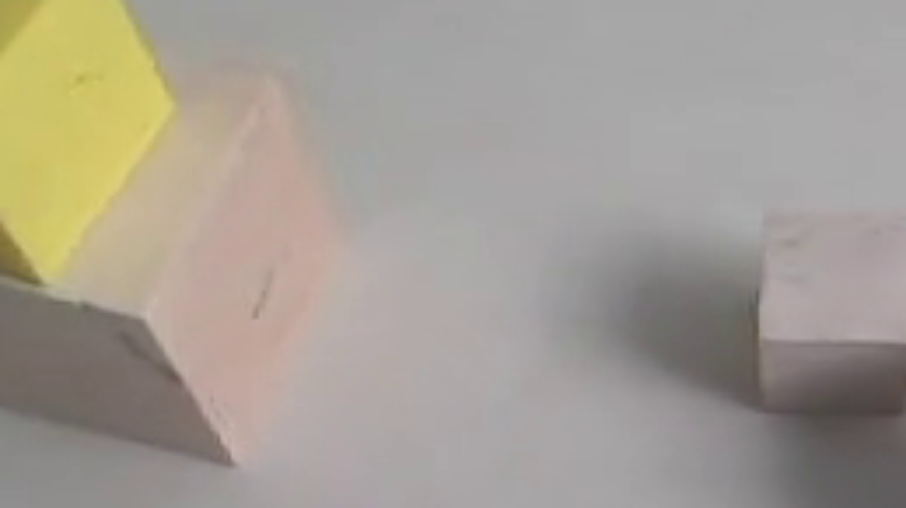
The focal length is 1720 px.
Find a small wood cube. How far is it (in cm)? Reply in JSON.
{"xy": [837, 268], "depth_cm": 45.3}
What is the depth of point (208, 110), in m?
0.451
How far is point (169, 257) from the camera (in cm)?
42.7
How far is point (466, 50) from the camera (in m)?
0.561
